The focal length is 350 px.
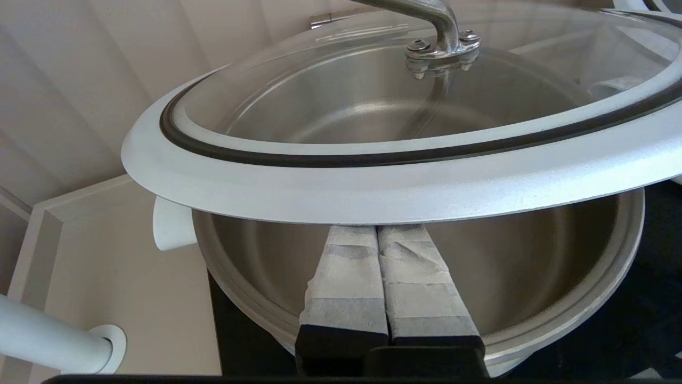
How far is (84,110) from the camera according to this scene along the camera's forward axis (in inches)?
15.93

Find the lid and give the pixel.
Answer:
(394, 187)

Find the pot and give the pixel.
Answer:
[559,298]

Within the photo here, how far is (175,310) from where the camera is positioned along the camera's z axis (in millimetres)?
315

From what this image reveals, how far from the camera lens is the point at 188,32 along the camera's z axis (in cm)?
38.4

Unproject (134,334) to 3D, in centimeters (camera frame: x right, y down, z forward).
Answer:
(-18.1, 11.9, 30.4)

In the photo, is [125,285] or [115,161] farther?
[115,161]

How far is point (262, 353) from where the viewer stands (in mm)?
283

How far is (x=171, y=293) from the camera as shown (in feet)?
1.072

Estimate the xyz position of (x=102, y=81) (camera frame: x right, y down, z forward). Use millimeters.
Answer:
(-268, -131, 390)

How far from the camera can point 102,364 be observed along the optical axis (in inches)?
11.53

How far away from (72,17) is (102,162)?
0.176m

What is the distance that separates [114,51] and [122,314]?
0.274m

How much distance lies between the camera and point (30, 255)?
0.366 meters

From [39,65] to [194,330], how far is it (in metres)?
0.321

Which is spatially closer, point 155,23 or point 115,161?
point 155,23

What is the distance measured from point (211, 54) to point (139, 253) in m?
0.237

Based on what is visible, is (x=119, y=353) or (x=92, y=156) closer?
(x=119, y=353)

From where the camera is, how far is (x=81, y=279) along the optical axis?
348 mm
